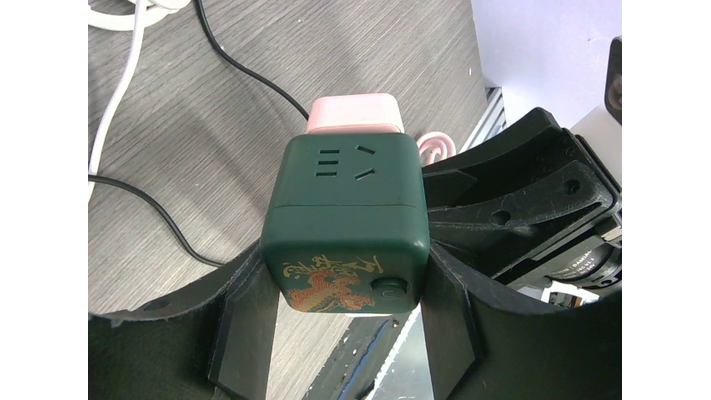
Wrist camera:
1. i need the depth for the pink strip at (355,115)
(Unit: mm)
143
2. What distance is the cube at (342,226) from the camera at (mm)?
103
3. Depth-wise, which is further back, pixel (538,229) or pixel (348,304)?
pixel (538,229)
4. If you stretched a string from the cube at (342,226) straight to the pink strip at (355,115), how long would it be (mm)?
61
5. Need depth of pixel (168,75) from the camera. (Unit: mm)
192
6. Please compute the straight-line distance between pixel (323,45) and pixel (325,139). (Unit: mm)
179
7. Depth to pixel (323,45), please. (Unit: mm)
275
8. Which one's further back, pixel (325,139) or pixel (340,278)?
pixel (325,139)
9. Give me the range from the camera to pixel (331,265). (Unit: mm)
107
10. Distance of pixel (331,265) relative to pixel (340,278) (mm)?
8
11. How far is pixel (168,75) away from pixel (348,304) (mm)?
171
